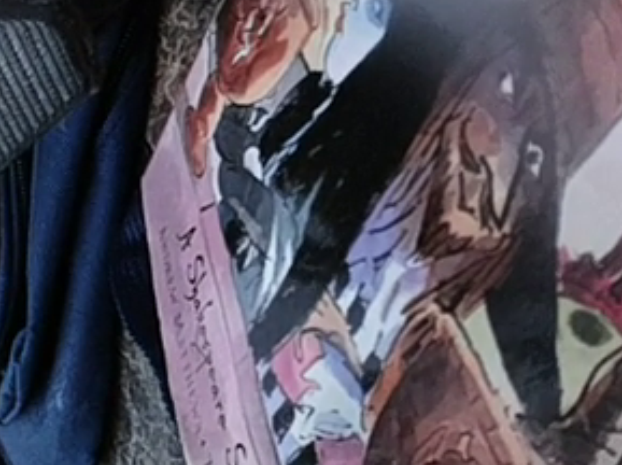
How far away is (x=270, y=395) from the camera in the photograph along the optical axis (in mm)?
120

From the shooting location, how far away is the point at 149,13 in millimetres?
194

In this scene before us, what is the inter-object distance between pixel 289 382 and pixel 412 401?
0.032 metres

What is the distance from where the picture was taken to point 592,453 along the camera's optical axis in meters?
0.064

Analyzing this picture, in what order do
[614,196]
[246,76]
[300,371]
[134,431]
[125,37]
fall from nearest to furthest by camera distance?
[614,196] → [300,371] → [246,76] → [125,37] → [134,431]

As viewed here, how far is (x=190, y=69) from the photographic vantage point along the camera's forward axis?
0.179 meters

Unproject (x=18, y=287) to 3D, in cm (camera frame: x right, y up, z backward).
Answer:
(-9.5, -1.8, -22.7)

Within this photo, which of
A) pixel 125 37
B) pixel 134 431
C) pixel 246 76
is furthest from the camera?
pixel 134 431

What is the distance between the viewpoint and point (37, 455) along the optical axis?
0.251 metres

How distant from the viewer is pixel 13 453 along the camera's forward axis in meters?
0.261

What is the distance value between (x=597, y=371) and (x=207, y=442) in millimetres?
93

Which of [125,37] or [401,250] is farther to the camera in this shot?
[125,37]

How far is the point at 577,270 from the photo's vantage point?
2.69 inches

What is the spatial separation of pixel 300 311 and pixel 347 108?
0.105 ft

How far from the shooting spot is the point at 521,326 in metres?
0.074

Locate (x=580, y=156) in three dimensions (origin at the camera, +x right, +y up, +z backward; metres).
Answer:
(0.026, 0.007, -0.069)

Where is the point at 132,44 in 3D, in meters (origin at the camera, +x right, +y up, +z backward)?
(-0.051, 0.052, -0.198)

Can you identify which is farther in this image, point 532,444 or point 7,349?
point 7,349

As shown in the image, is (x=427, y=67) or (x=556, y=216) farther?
(x=427, y=67)

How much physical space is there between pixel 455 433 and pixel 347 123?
0.048m

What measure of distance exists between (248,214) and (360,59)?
4.0 centimetres

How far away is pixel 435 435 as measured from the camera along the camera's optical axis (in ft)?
0.275

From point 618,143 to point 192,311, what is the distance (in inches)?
4.14
